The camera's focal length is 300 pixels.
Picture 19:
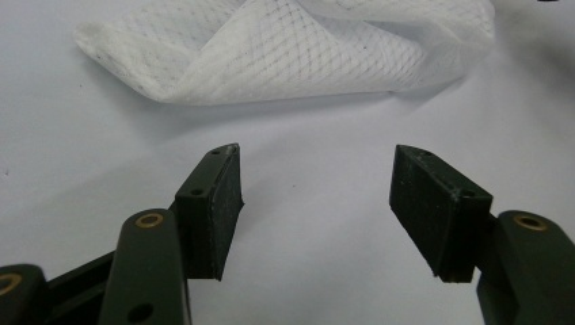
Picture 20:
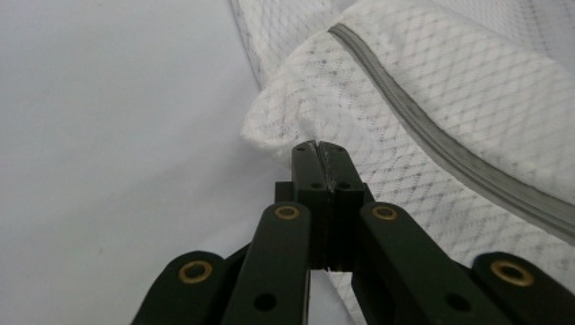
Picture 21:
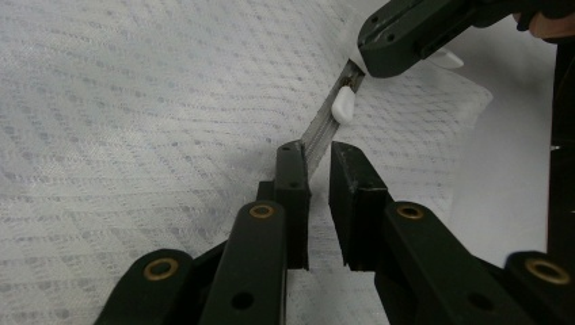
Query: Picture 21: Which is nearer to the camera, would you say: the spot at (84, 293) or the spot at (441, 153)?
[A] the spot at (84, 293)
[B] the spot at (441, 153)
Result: [A]
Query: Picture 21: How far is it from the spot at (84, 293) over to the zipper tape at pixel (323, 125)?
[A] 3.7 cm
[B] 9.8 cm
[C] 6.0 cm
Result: [B]
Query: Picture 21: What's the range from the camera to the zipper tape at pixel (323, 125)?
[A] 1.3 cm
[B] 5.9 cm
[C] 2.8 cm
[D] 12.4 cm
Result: [D]
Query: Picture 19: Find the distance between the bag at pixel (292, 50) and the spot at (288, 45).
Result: 0.3 cm.
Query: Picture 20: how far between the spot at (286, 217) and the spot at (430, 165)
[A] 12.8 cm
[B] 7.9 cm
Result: [A]
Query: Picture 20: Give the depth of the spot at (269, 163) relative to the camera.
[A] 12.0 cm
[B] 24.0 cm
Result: [A]
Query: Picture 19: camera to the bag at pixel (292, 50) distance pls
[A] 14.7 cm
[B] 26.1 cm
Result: [A]
